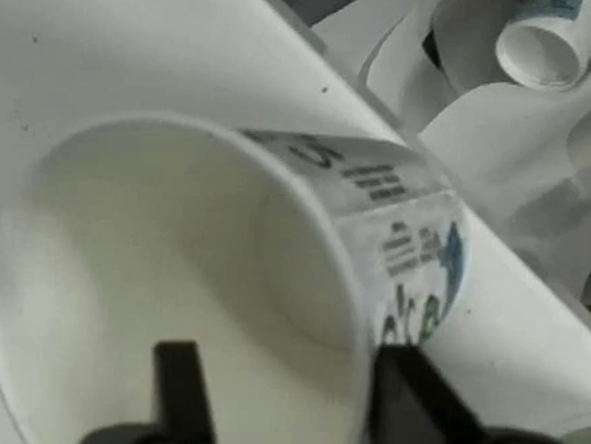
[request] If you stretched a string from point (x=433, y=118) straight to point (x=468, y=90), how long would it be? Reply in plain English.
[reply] My estimate is 2.5 inches.
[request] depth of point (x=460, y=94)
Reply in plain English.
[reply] The camera is 30.0 inches from point (x=460, y=94).
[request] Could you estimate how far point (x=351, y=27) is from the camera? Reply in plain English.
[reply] It's roughly 26.1 inches from the lens.
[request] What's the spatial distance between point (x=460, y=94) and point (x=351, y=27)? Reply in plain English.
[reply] Estimated: 5.2 inches.
